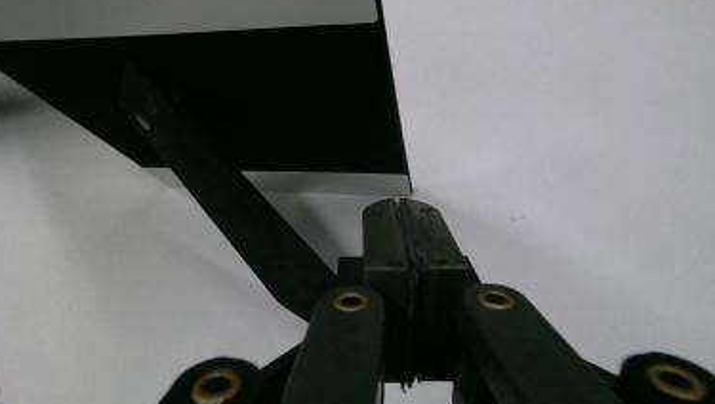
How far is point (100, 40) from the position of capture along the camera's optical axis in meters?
0.148

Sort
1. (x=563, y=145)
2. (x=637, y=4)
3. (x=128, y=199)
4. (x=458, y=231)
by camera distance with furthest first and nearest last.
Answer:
(x=637, y=4), (x=128, y=199), (x=563, y=145), (x=458, y=231)

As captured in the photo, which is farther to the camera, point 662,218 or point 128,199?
point 128,199

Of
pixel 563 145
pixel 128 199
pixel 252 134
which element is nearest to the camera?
pixel 252 134

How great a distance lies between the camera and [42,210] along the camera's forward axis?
269mm

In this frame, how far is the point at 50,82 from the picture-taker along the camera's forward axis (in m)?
0.178

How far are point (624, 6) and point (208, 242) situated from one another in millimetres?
342

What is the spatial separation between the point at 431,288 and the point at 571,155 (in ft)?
0.655

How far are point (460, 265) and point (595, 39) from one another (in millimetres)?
293

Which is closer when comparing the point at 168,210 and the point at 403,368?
the point at 403,368

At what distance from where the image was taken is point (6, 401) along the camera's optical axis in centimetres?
19.9

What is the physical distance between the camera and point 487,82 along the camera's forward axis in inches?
11.05

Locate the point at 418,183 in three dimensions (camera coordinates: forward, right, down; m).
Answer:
(0.240, 0.035, -0.010)

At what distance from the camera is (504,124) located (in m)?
0.257

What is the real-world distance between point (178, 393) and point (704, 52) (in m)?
0.357

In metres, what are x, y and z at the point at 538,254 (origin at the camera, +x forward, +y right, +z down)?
(0.205, 0.090, 0.026)

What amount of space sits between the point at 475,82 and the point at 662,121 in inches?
4.45

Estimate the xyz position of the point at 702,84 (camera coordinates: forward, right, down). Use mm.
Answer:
(255, 216, -73)

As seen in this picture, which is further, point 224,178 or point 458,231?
point 458,231

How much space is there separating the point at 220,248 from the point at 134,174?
0.095 metres

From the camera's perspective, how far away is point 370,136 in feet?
0.584

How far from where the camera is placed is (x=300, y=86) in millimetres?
155

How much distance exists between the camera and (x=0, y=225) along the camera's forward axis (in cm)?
26.6
